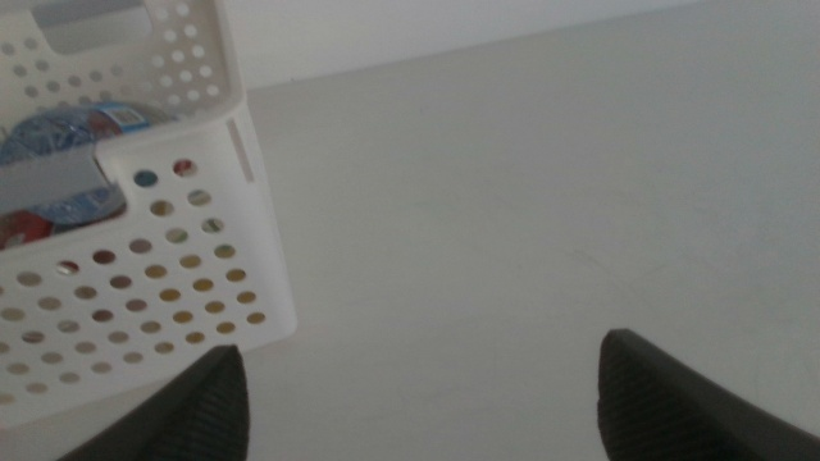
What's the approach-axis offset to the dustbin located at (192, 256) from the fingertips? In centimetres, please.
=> 13.2
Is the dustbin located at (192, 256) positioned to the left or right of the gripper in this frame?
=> left
